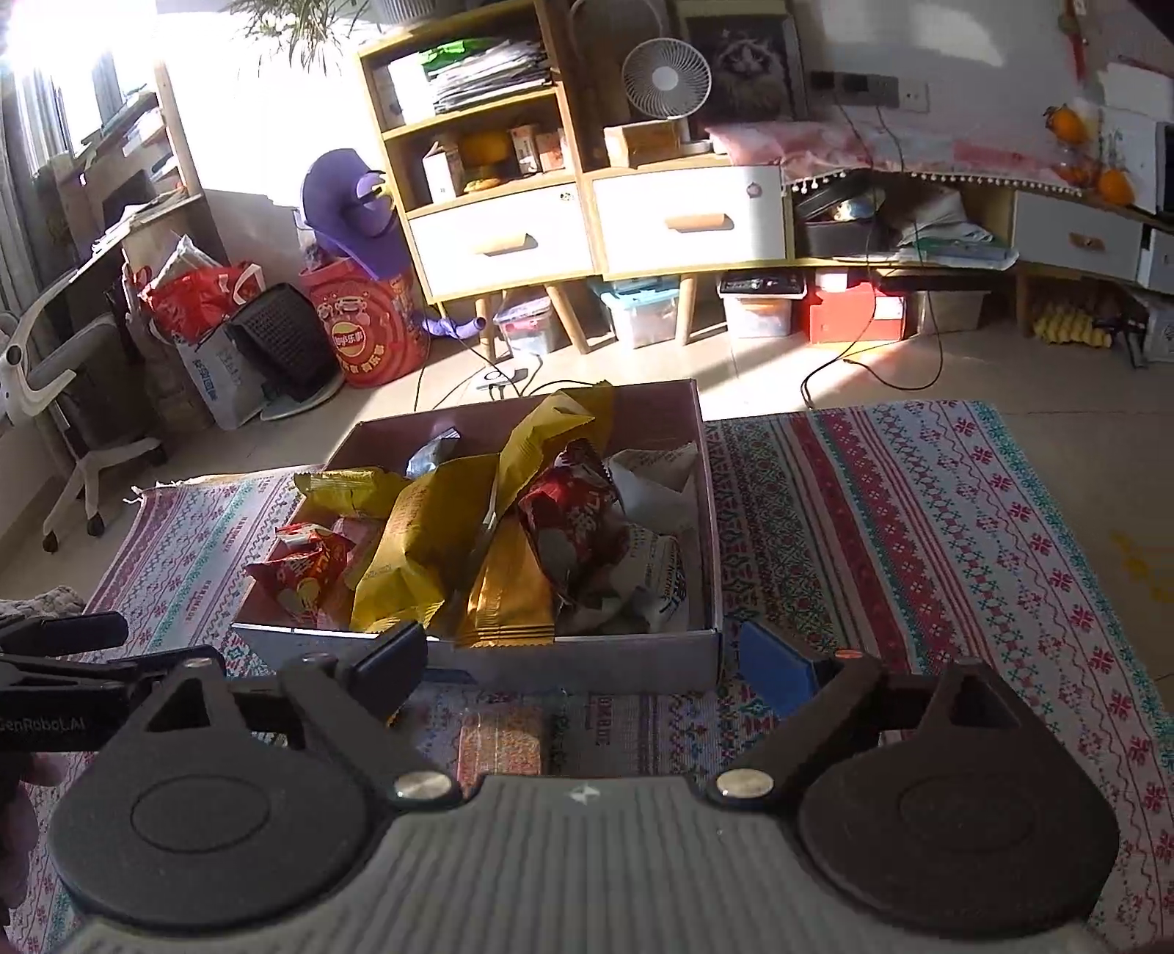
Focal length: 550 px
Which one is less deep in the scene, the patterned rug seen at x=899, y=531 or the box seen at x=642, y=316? The patterned rug is in front.
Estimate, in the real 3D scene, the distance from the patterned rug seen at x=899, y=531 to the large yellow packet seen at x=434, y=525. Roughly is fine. My estimate is 25 cm.
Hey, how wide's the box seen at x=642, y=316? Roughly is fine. I'd put it at 14 cm.
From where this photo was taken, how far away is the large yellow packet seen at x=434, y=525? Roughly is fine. About 25 cm from the camera.
